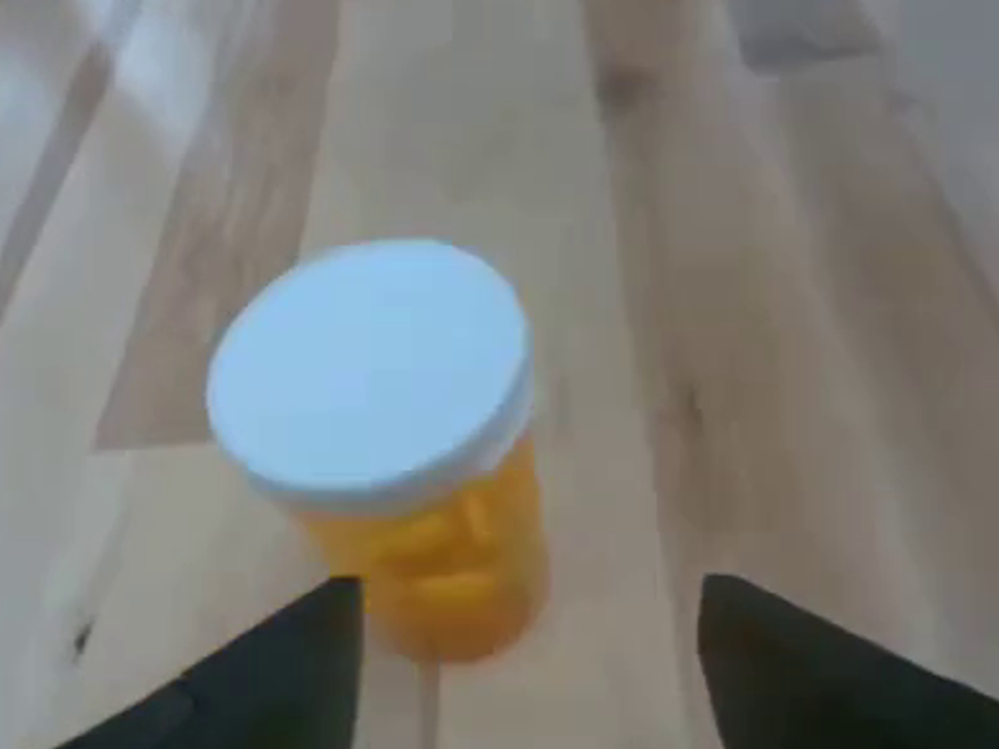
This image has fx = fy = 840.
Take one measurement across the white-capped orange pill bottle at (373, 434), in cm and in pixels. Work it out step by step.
Actual size ~ 6.7 cm
Opposite edges: (359, 245), (388, 633)
Apparent size = sqrt((388 - 359)**2 + (633 - 245)**2) = 389 px
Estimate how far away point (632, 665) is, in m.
0.149
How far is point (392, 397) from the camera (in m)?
0.108
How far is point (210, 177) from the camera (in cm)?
26.2
